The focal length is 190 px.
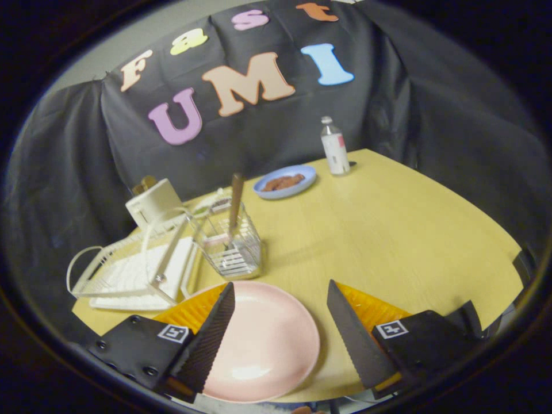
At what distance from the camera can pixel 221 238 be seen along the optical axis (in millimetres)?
264

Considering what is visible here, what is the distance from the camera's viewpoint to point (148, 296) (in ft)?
0.859

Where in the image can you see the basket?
[233, 244]

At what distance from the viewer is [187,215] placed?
412 mm

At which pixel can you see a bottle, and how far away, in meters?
(334, 146), 0.459 meters

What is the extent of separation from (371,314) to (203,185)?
98.8cm

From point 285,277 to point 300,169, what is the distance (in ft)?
1.435

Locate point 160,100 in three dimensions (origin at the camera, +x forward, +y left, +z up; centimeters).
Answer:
(68.5, 60.7, 64.3)

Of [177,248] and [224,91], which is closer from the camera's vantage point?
[177,248]

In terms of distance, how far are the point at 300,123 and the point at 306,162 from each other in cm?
20.6

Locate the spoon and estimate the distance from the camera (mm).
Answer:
(236, 202), 224 mm

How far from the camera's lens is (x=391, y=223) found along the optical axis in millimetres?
272

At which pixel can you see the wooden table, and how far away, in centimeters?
[399, 230], 25.0 centimeters

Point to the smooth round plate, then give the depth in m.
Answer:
(261, 345), 0.156 m

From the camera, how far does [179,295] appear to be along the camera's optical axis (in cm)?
25.5

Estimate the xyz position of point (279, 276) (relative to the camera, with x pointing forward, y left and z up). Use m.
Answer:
(0.252, -0.005, -0.113)

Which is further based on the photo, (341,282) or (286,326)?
(341,282)

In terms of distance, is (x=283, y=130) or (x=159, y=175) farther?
(x=159, y=175)

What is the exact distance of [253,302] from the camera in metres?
0.217

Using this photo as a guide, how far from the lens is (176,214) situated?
0.637 meters

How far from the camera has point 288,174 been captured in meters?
0.619

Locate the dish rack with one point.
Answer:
[135, 271]

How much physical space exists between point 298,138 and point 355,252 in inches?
26.95
